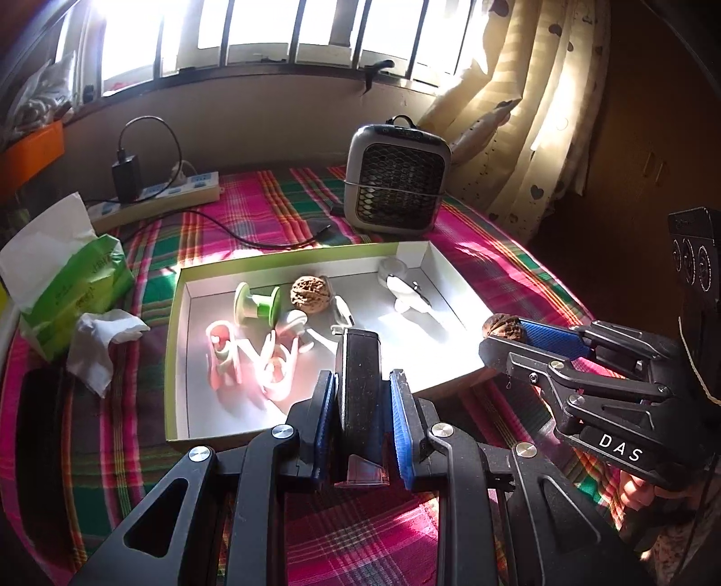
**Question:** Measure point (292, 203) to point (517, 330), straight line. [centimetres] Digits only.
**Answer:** 34.0

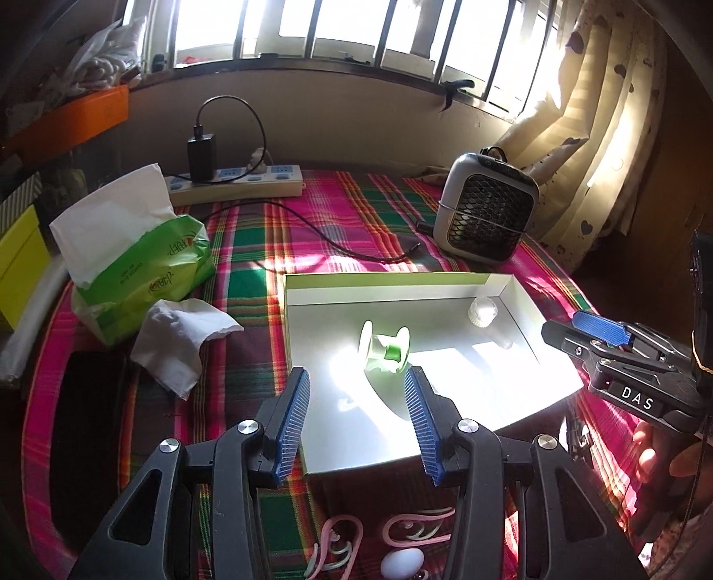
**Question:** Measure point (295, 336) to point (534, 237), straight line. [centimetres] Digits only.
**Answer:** 77.4

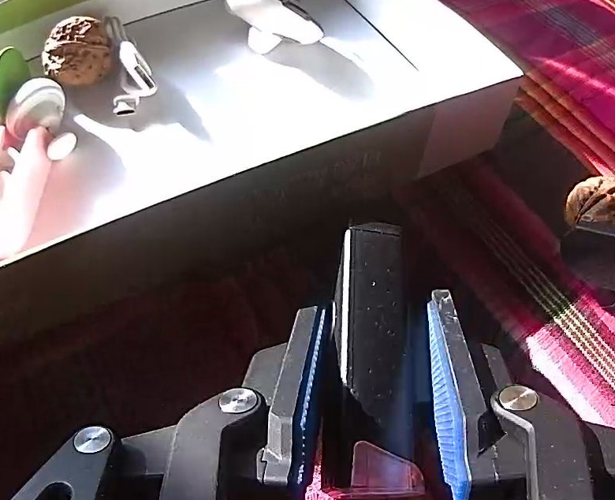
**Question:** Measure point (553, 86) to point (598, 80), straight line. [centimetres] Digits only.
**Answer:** 3.1

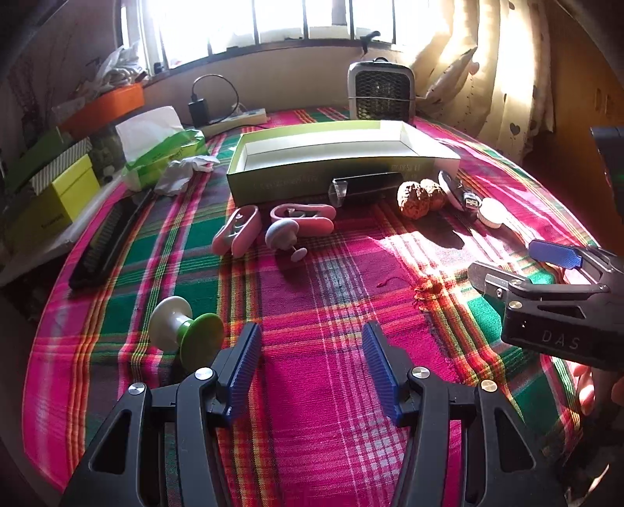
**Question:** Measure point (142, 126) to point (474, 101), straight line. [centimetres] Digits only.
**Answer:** 93.8

